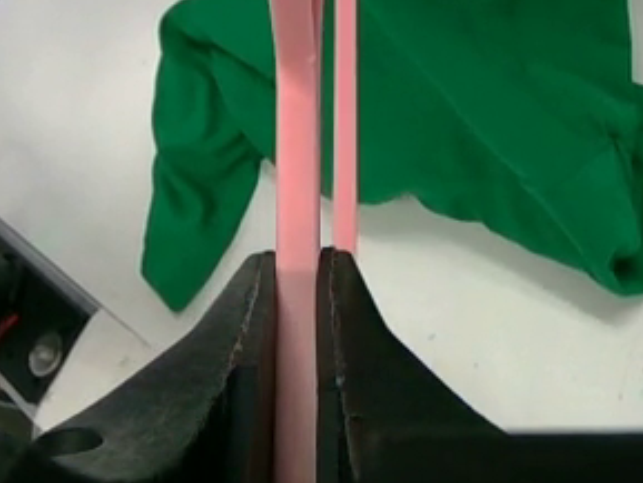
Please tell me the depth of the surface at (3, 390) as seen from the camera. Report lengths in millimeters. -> 634
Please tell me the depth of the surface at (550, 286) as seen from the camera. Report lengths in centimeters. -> 42.6
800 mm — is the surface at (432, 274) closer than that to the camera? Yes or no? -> yes
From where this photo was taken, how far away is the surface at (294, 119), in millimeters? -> 141
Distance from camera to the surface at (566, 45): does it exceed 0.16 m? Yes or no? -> yes
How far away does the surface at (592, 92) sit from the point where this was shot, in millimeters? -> 394
